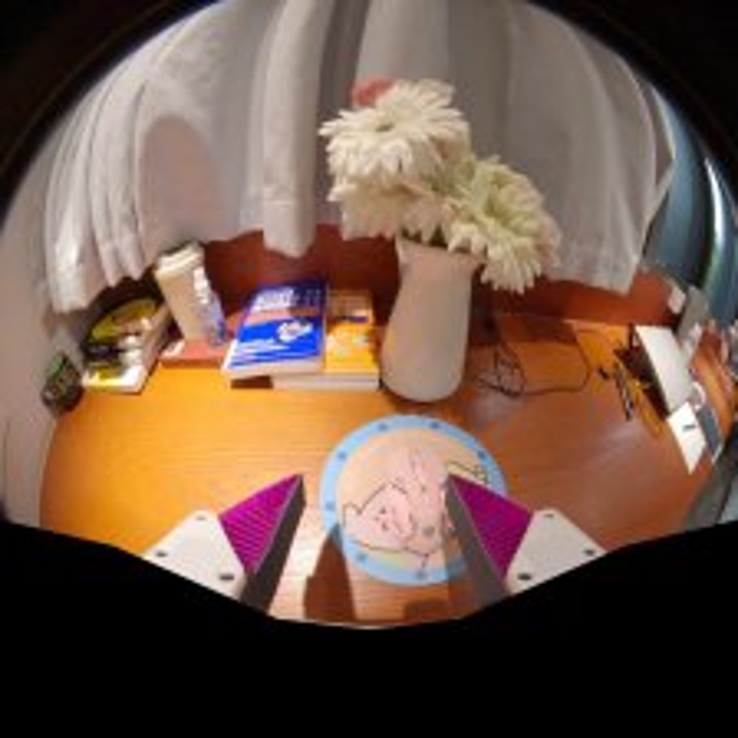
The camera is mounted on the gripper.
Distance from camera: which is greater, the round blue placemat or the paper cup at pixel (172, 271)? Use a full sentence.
In this photo, of the round blue placemat and the paper cup at pixel (172, 271), the more distant one is the paper cup.
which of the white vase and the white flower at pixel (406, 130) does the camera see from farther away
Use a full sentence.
Comparing how far the white vase and the white flower at pixel (406, 130) are from the camera, the farther is the white vase.
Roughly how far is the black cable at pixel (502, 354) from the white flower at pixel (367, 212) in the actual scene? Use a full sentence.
The direct distance between the black cable at pixel (502, 354) and the white flower at pixel (367, 212) works out to 0.365 m.
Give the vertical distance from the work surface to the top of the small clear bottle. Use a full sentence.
The top of the small clear bottle is 0.156 m above the work surface.
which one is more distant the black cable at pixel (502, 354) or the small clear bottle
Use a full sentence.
Depth comparison of the black cable at pixel (502, 354) and the small clear bottle: the farther is the black cable.
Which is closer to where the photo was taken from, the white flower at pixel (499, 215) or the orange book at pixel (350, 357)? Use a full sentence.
Checking the white flower at pixel (499, 215) against the orange book at pixel (350, 357), the one with less depth is the white flower.
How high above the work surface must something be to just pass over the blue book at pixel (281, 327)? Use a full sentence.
Measured up from the work surface, the highest point of the blue book at pixel (281, 327) is at 0.062 m.
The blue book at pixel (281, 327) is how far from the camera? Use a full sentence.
The camera depth at the blue book at pixel (281, 327) is 0.416 m.
